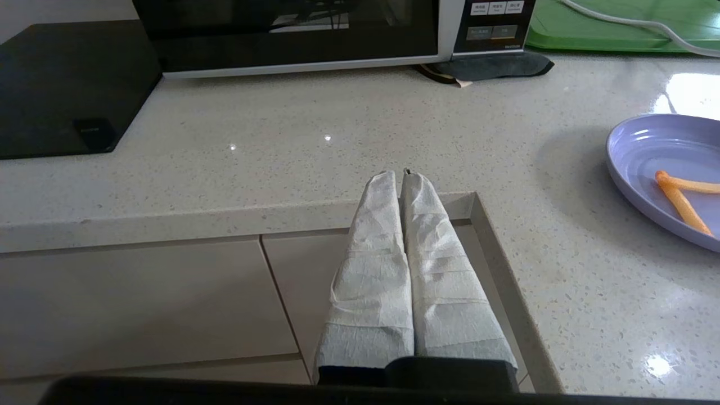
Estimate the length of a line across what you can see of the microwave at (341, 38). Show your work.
Real span: about 49.0 cm
Opposite edges: (149, 38), (525, 38)
Span in the image = 525 - 149 = 376 px
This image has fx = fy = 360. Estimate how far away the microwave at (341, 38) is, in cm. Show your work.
Depth = focal length * real span / span in the image = 360 * 49.0 / 376 = 46.9 cm
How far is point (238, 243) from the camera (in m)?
0.347
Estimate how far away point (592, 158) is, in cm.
38.5
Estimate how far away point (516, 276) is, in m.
0.287
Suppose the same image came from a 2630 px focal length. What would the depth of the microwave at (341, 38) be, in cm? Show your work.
Depth = focal length * real span / span in the image = 2630 * 49.0 / 376 = 342.7 cm
